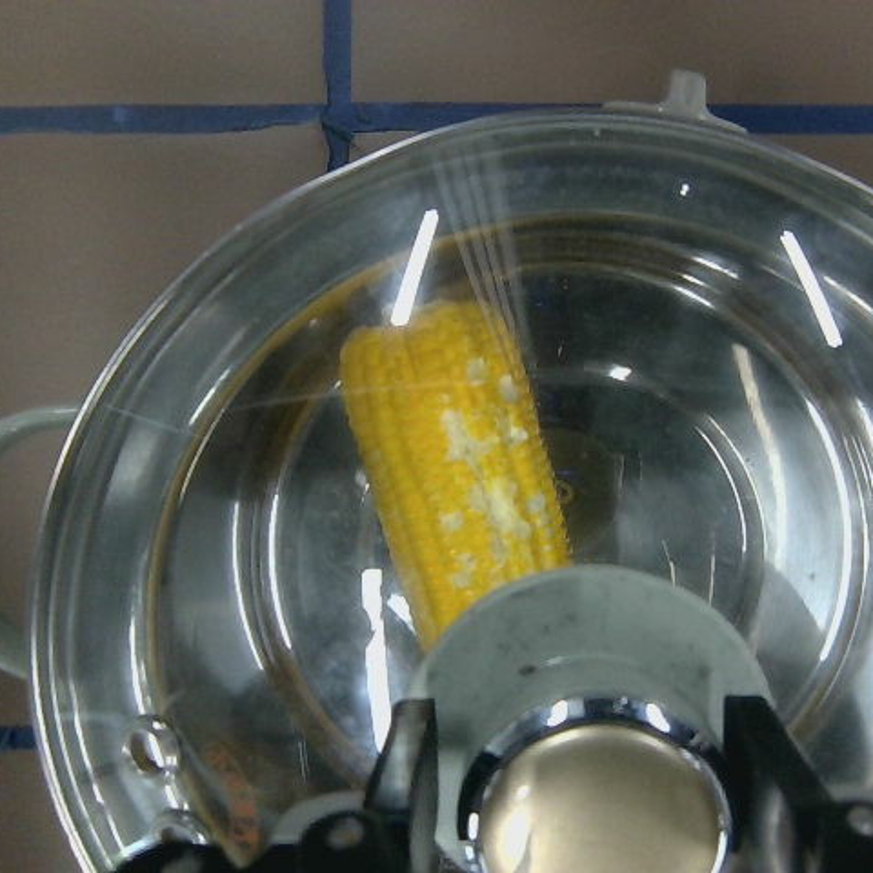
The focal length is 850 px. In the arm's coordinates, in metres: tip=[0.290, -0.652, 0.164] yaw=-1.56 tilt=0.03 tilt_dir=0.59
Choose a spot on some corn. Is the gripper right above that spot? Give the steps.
Corn: at (457, 453)
Spot straight below the gripper: (577, 741)
Gap right in the image ≈ -0.027 m
Gap up in the image ≈ 0.048 m
Image right, in the arm's axes = (cos(yaw), sin(yaw)) = (cos(-1.56), sin(-1.56)) = (0.011, -1.000)
Image up, in the arm's axes = (-sin(yaw), cos(yaw)) = (1.000, 0.011)
Move = gap right × image right + gap up × image up = -0.027 × (0.011, -1.000) + 0.048 × (1.000, 0.011) = (0.048, 0.028) m
Target = tip + move = (0.290, -0.652) + (0.048, 0.028) = (0.338, -0.624) m
Distance to move = √(0.048² + 0.028²) = 0.056 m
Lined up (within 0.02 m)? 0.056 ≥ 0.02, so no
